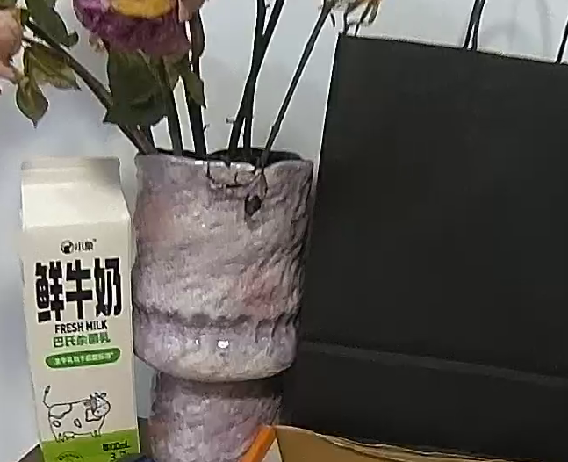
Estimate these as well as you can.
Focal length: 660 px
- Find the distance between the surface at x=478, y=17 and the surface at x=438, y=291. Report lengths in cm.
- Around 21.0 cm
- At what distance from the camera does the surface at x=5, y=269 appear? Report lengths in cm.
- Around 60.8 cm
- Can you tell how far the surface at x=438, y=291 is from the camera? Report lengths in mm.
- Around 401 mm
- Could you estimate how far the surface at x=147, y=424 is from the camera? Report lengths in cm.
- Around 48.9 cm
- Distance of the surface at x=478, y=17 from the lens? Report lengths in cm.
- Around 45.3 cm
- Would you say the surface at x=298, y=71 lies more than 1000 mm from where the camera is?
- Nope
